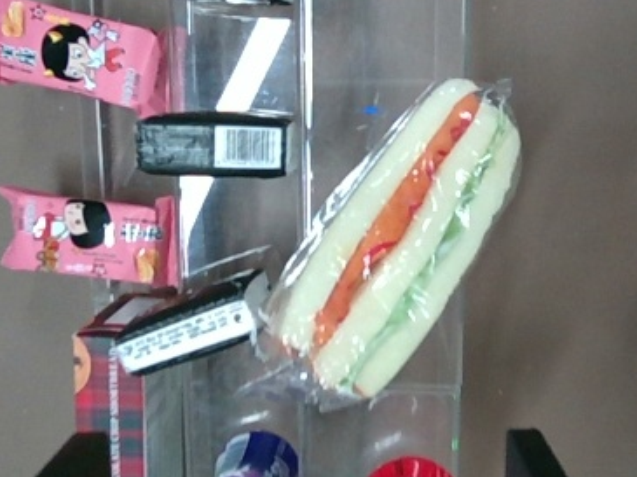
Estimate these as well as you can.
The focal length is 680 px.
fingertips to the pink snack packet at (88, 238) along approach axis (cm)	26.0
left or right the pink snack packet at (88, 238)	left
